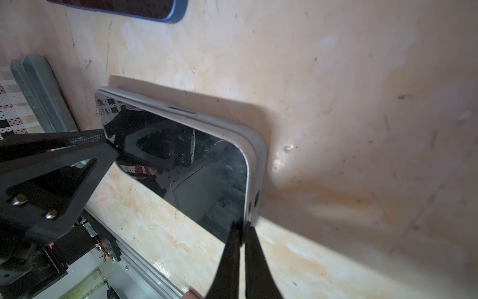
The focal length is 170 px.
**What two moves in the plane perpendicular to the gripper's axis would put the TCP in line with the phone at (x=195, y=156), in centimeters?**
Left 2.5 cm, up 4.0 cm.

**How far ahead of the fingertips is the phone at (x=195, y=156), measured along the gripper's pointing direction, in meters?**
About 0.020 m.

